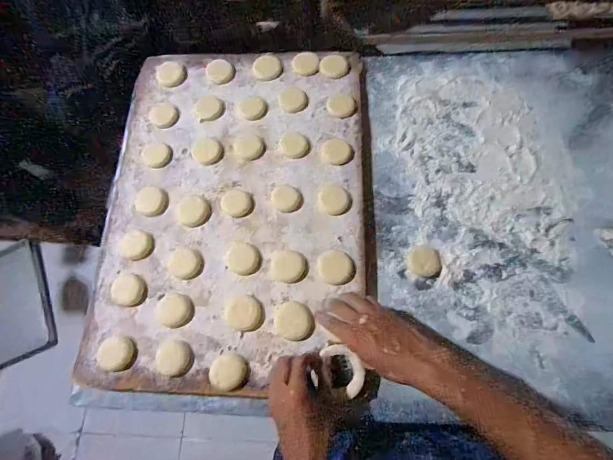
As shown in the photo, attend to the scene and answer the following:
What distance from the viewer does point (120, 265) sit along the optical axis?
52.9 cm

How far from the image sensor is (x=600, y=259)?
1.717ft

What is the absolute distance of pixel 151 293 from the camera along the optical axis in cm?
51.3

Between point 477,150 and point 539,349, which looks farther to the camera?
point 477,150

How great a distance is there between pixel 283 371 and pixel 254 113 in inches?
17.06

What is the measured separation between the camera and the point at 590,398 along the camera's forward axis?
1.534 ft

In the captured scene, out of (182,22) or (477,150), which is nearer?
(477,150)

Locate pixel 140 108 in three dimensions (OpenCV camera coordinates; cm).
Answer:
(-31.7, -23.1, 62.7)

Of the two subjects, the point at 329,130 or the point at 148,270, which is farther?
the point at 329,130

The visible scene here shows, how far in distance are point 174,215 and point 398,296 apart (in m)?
0.38

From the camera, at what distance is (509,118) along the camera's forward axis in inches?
23.97

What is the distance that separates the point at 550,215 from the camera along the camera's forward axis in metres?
0.55

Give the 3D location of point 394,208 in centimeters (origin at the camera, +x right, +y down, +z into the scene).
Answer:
(14.6, -3.6, 56.7)

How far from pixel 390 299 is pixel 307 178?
9.18 inches

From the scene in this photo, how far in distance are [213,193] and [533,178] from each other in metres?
0.54

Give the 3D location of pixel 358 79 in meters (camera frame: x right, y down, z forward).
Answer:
(0.097, -0.282, 0.626)

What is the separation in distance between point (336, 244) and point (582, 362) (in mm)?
373

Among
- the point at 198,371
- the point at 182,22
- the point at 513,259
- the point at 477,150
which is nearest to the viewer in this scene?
the point at 198,371

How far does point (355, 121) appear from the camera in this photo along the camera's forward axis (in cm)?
59.7

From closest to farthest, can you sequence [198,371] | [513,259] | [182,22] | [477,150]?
[198,371] < [513,259] < [477,150] < [182,22]

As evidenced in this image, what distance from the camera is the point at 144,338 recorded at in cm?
49.4

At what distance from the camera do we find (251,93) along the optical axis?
0.62 meters

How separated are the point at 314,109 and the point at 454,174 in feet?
0.88
